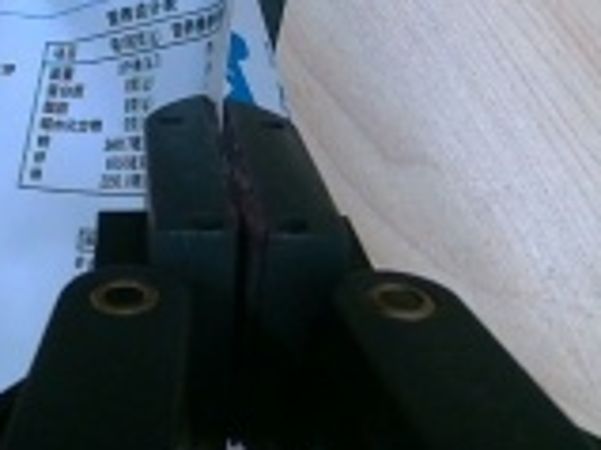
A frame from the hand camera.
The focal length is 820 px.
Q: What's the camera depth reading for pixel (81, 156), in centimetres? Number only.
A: 11.4
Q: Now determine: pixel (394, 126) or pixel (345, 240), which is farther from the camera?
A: pixel (394, 126)
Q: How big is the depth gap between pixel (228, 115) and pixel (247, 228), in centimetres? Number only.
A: 2.6
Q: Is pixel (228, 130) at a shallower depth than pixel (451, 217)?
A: yes
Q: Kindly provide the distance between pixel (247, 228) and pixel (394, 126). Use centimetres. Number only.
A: 20.2
